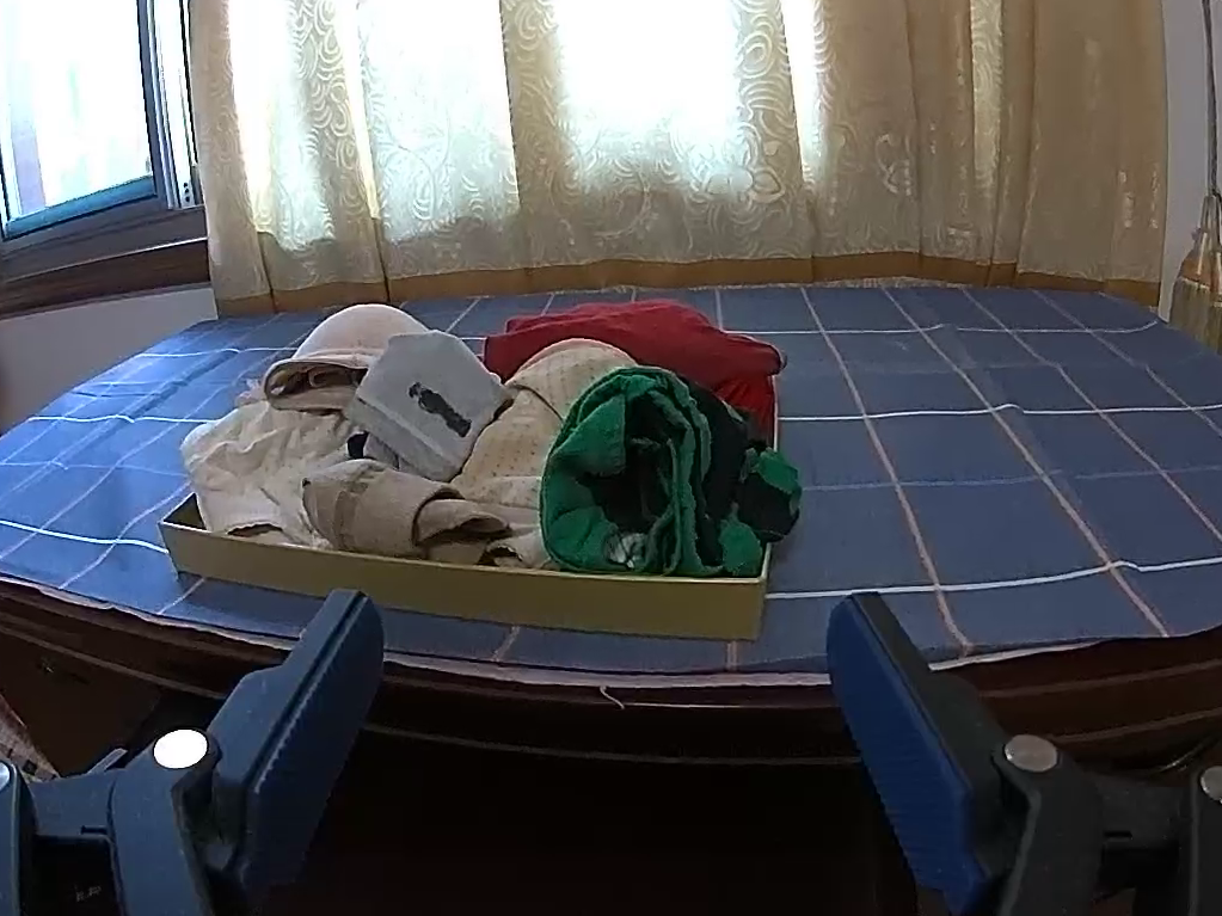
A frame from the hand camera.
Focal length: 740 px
Query: The green garment near <656, 480> is where the checkered fabric near <1021, 465> has to end up. Which way does it move, left or right?
Result: left
Query: At a 0.24 meters opening, is the green garment near <656, 480> too wide for the gripper fingers?
Result: no
Query: As the image shows it, is the checkered fabric near <1021, 465> left or right of the shallow cardboard tray near <557, 598>?
Result: right
